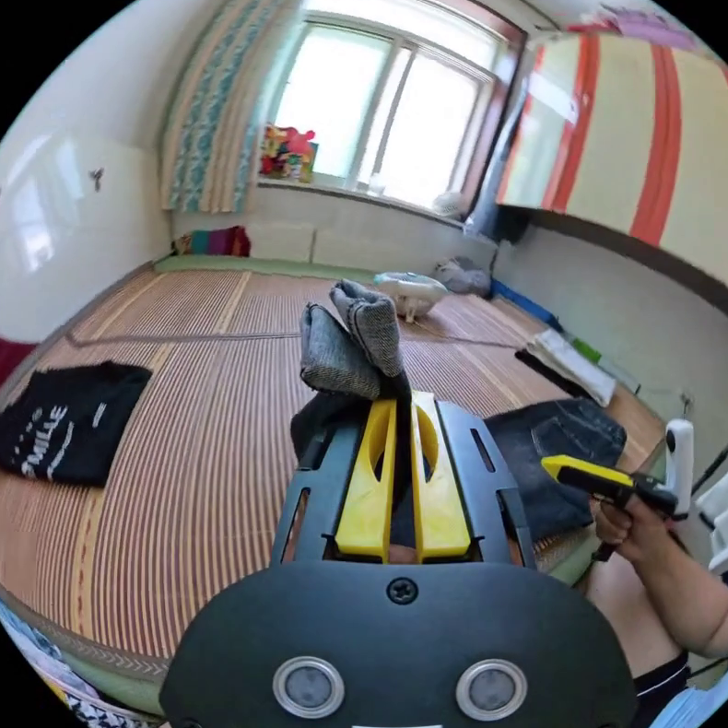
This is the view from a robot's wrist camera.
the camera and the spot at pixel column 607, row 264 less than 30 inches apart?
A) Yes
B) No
B) No
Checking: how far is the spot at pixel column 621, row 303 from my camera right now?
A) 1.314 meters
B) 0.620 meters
A) 1.314 meters
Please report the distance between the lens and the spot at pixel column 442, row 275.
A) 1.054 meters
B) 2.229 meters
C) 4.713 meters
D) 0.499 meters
B) 2.229 meters
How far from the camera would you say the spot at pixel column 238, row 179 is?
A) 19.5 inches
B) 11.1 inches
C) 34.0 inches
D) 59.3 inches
D) 59.3 inches
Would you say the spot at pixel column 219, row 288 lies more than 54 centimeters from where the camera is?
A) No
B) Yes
B) Yes
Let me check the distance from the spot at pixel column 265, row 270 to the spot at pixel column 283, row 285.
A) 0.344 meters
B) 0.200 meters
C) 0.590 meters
A) 0.344 meters
